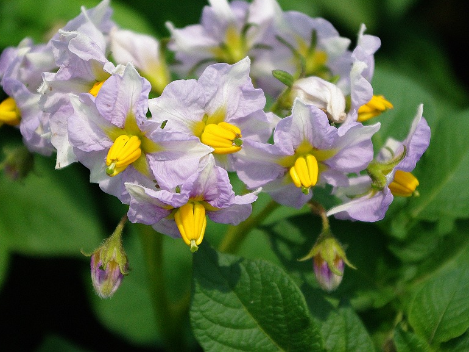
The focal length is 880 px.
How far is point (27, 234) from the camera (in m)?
0.222
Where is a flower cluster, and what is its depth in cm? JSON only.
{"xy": [211, 114], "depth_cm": 15.2}
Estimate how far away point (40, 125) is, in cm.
16.0
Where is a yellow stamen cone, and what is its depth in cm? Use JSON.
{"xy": [191, 224], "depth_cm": 14.6}
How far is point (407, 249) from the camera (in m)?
0.177
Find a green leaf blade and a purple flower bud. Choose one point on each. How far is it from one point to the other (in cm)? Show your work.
Green leaf blade: pixel (248, 306), depth ≈ 15.7 cm
Purple flower bud: pixel (109, 264), depth ≈ 15.5 cm
Offset across the image ≈ 2.6 cm
Depth offset = 15.7 - 15.5 = 0.2 cm
Straight-line distance = √(offset across the image² + depth offset²) = √(2.6² + 0.2²) = 2.6 cm
